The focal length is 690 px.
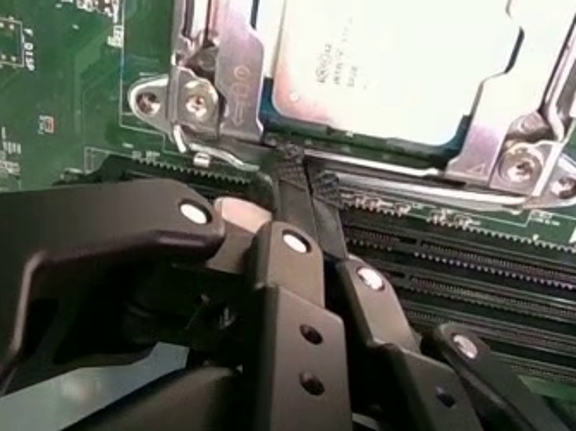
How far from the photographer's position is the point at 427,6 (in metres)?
0.129

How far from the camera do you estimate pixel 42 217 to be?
0.089 metres

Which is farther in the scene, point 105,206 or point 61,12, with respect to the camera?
point 61,12

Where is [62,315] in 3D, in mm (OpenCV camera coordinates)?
(-31, 14, 93)

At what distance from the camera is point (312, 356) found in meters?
0.088

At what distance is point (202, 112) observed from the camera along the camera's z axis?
148 millimetres

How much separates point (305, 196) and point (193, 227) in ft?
0.117

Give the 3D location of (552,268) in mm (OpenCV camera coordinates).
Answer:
(61, 13, 163)

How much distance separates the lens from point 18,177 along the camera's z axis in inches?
6.74

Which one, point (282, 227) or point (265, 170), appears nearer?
point (282, 227)

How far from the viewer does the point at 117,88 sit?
0.154 m

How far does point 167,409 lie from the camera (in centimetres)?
7.8

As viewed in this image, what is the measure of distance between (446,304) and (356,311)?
6.7 centimetres

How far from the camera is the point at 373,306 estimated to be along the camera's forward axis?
115mm

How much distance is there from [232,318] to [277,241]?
0.050 feet
